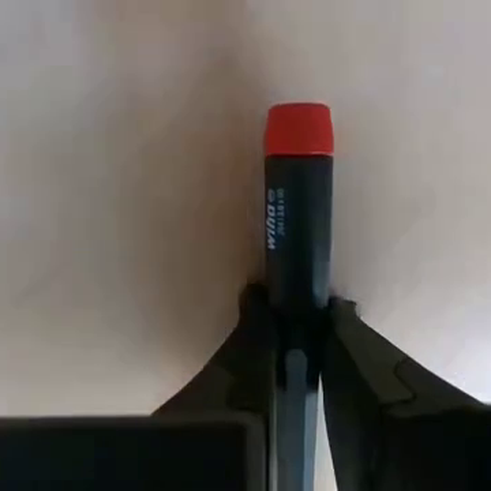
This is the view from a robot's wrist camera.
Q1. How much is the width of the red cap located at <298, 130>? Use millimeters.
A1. Approx. 12 millimeters.

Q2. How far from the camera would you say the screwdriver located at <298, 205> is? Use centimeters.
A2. Approx. 8 centimeters.

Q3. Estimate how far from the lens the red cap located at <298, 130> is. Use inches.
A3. Approx. 3 inches.

